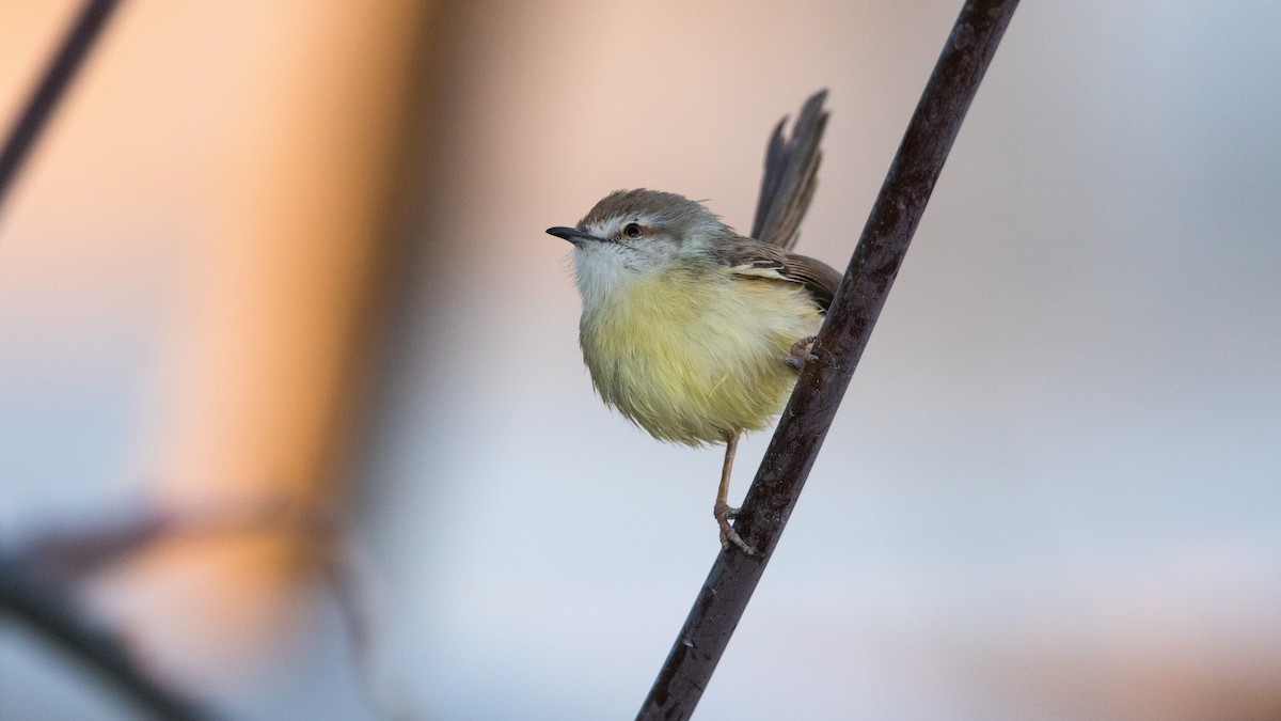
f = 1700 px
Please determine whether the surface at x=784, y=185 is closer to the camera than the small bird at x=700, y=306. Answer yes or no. no
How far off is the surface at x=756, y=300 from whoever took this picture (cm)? The surface at x=756, y=300 lies at roughly 32.7 cm from the camera.
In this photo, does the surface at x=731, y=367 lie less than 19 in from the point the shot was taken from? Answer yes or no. yes
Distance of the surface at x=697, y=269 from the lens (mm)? The surface at x=697, y=269 sits 334 mm from the camera.
